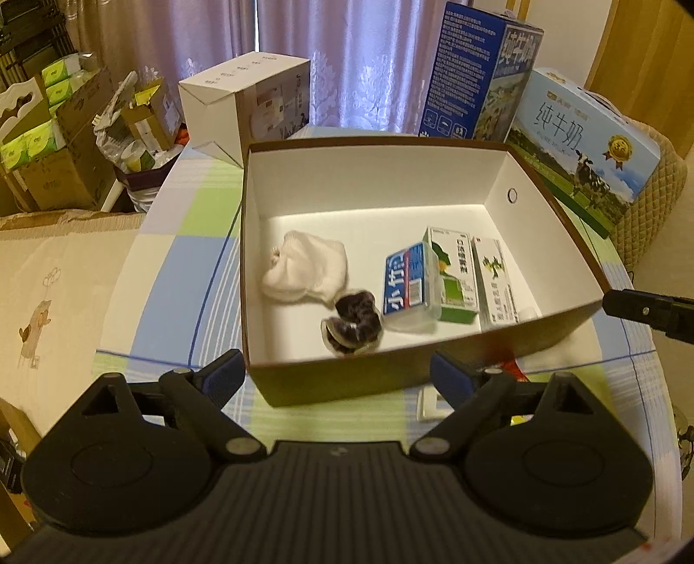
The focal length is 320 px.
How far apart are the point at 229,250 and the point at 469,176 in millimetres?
339

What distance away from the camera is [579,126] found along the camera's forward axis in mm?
400

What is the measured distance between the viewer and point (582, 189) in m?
0.46

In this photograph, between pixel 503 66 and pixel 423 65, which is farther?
pixel 423 65

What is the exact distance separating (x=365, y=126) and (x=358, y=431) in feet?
4.72

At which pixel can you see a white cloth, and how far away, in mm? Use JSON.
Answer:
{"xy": [303, 271], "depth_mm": 321}

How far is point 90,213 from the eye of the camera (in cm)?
78.9

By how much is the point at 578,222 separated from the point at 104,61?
1.92m

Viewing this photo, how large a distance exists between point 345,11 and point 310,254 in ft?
4.02

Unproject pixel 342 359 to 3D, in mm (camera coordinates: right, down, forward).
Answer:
(1, 51, 195)

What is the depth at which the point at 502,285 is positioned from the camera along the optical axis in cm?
35.2

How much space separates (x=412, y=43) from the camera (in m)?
1.09

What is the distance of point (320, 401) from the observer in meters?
0.29

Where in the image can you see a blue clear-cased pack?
(405, 284)

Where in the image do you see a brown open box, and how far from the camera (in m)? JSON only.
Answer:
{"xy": [556, 210], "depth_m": 0.316}

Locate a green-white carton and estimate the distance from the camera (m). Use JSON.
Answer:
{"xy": [453, 273], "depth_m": 0.351}

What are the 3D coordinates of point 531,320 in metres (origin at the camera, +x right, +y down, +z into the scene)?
(0.147, 0.034, 0.216)

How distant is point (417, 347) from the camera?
0.20 m

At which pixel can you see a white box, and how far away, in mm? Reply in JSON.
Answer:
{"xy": [252, 103], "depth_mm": 412}

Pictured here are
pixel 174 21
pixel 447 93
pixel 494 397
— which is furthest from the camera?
pixel 174 21

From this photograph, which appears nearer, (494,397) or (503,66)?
(494,397)

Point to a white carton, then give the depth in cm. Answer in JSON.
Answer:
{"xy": [495, 281], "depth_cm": 35.4}

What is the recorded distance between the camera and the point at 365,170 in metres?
0.38
